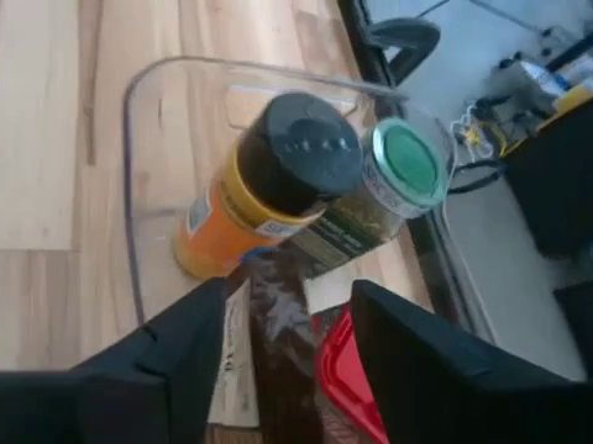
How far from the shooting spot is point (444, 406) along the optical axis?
6.5 centimetres

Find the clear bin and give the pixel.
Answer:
(151,136)

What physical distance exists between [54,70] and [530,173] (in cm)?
234.7

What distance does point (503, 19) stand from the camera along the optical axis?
3278 mm

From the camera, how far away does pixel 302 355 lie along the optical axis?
4.97 inches

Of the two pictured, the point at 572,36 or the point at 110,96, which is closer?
the point at 110,96

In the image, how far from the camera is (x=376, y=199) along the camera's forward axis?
17.4cm

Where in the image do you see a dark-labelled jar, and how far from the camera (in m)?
[267,339], 0.125 m

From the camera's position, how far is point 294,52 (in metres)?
0.36

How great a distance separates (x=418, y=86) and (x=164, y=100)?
2161 mm

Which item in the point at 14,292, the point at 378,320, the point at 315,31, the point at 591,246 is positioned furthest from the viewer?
the point at 591,246

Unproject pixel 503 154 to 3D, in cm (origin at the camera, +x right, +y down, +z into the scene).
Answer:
(110.4, -36.2, 225.6)

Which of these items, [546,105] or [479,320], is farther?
[546,105]

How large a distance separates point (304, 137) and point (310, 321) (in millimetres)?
64

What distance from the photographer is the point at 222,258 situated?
18.8cm

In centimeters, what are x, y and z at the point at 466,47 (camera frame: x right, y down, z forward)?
(110.1, -114.3, 272.1)

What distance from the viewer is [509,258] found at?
1.95m

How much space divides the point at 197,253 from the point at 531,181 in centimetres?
232.4

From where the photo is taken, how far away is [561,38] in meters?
3.68
